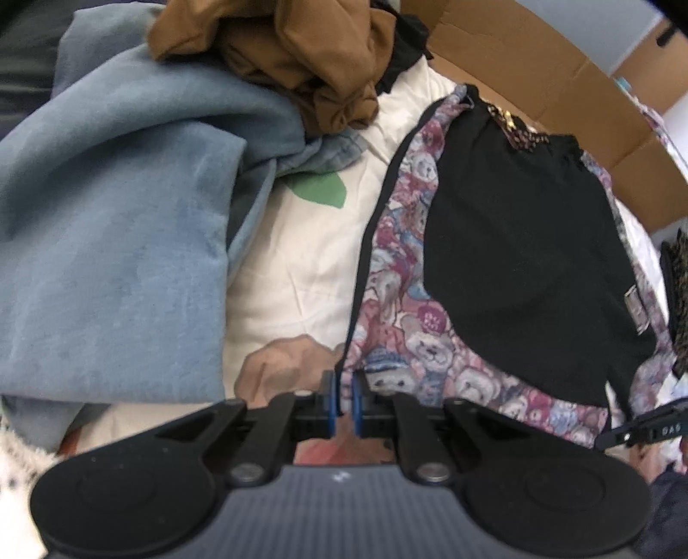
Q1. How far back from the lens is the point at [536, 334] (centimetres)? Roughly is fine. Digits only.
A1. 27

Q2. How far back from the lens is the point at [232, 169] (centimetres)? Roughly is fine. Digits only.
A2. 18

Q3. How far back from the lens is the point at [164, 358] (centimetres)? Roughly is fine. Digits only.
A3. 15

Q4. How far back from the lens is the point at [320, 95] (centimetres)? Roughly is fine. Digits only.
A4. 21

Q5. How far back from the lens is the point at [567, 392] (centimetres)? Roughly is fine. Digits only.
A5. 26

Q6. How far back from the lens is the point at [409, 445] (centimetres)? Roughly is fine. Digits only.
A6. 7

